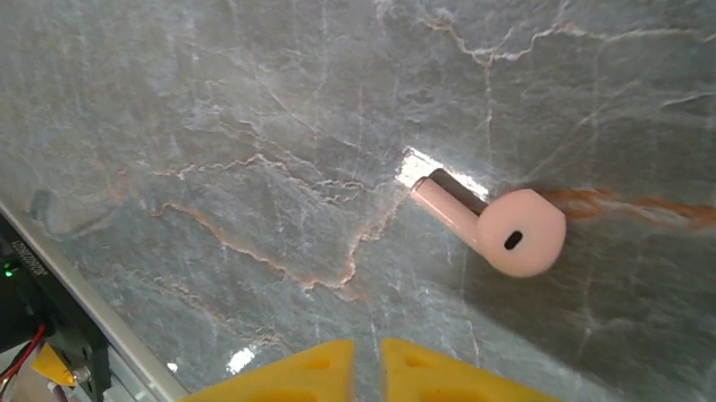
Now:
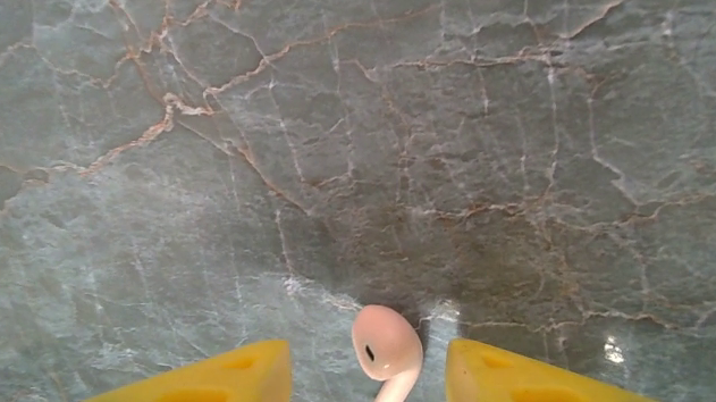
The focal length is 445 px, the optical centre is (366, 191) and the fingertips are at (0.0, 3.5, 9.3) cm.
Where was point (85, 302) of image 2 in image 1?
[184, 53]
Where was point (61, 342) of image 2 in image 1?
[163, 101]
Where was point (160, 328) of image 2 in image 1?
[245, 78]
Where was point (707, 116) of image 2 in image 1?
out of view
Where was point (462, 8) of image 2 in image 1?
out of view
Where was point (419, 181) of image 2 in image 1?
out of view
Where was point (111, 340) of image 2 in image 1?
[202, 95]
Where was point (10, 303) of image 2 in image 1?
[128, 62]
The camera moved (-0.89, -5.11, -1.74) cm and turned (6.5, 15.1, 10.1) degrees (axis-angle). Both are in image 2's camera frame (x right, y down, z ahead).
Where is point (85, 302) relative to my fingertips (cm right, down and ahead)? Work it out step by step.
In image 1: (184, 53)
Lens distortion: small
With the camera's turn undone = (184, 53) rotated by (-6.5, -15.1, -10.1) degrees = (13, 138)
Parallax in y = 138 − 302 = -164 px
Pixels from centre = 138 − 191 = -53 px
Depth = (focal length × move down − pixels from centre × move ahead) ÷ parallax = (445 × (-5.11) − (-53) × (-1.74)) ÷ (-164) = (-2273.95 − 92.22) ÷ (-164) = -2366.17 ÷ (-164) = 14.4 cm
Right of the camera = (x − centre x) × depth ÷ focal length = (85 − 366) × 14.4 ÷ 445 = -9.1 cm
Down from the camera = (y − centre y) × depth ÷ focal length = (302 − 191) × 14.4 ÷ 445 = 3.6 cm
Offset = (right, down, depth) − fingertips = (-9.1, 3.6, 14.4) − (0.0, 3.5, 9.3) = (-9.1, 0.1, 5.1) cm
Between the fingers? no
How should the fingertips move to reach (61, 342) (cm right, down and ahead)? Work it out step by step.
In image 1: (163, 101)
Lens distortion: small
With the camera's turn undone = (163, 101) rotated by (-6.5, -15.1, -10.1) degrees = (-9, 195)
Parallax in y = 195 − 342 = -147 px
Pixels from centre = 195 − 191 = 4 px
Depth = (focal length × move down − pixels from centre × move ahead) ÷ parallax = (445 × (-5.11) − 4 × (-1.74)) ÷ (-147) = (-2273.95 − (-6.96)) ÷ (-147) = -2266.99 ÷ (-147) = 15.4 cm
Right of the camera ≈ -10.7 cm
Down from the camera ≈ 5.3 cm
Offset = (right, down, depth) − fingertips = (-10.7, 5.3, 15.4) − (0.0, 3.5, 9.3) = (-10.7, 1.8, 6.1) cm
Between the fingers? no
